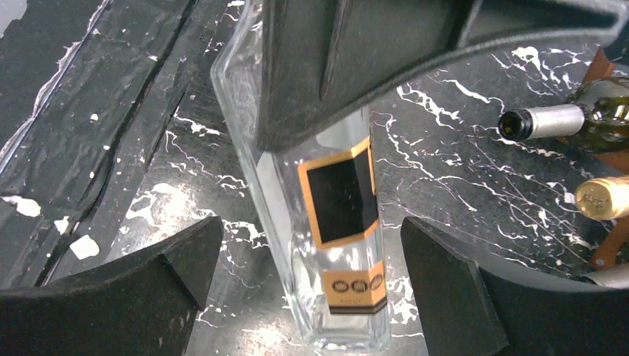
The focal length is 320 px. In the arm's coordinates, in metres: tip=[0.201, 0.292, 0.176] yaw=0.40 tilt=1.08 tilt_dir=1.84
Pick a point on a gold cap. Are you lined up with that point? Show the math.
Gold cap: at (601, 196)
Where the gripper would land if it went straight down: (304, 224)
Gap right in the picture ~ 0.203 m
Gap up in the picture ~ 0.021 m
Picture right, in the arm's axes = (cos(yaw), sin(yaw)) = (cos(0.40), sin(0.40)) = (0.921, 0.389)
Picture up, in the arm's axes = (-sin(yaw), cos(yaw)) = (-0.389, 0.921)
Move = gap right * picture right + gap up * picture up = 0.203 * (0.921, 0.389) + 0.021 * (-0.389, 0.921) = (0.179, 0.098) m
Target = tip + move = (0.201, 0.292) + (0.179, 0.098) = (0.380, 0.390) m
Length of the move = sqrt(0.179**2 + 0.098**2) = 0.204 m
Lined up (within 0.02 m)? 0.204 >= 0.02, so no
